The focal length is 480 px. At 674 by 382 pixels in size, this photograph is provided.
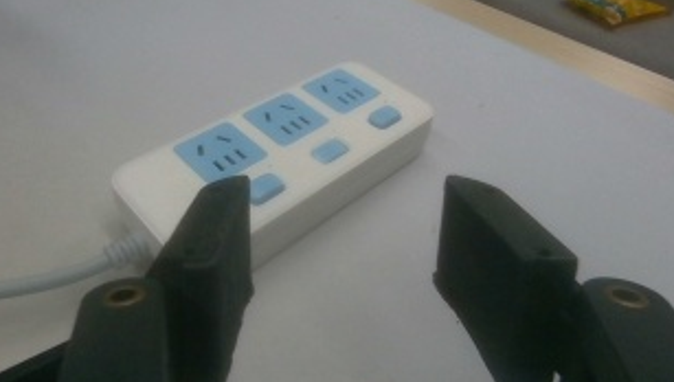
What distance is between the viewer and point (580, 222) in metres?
0.265

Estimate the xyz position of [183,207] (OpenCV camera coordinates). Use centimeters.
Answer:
(-6.6, 0.7, 20.1)

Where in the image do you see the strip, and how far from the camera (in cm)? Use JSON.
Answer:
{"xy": [279, 165], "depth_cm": 22.5}

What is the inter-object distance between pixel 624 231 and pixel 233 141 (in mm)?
211

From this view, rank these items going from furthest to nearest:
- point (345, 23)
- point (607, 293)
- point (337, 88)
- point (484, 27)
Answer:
point (484, 27) → point (345, 23) → point (337, 88) → point (607, 293)

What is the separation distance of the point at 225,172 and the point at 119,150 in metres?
0.086

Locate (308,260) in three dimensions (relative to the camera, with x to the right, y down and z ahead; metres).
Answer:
(-0.014, 0.033, 0.226)

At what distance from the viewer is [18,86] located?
29.4 cm

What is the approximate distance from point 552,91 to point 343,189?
203mm

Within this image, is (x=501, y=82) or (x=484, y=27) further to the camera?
(x=484, y=27)

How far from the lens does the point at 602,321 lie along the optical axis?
0.213ft

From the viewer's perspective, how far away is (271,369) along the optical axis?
18.8 centimetres

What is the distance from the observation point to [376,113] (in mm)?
259

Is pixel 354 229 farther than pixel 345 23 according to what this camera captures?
No

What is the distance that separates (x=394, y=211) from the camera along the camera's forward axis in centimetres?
25.4

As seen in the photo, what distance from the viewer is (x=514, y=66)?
1.214ft

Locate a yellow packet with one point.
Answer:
[613, 3]

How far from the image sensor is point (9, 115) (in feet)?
0.896

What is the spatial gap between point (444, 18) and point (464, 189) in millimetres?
361
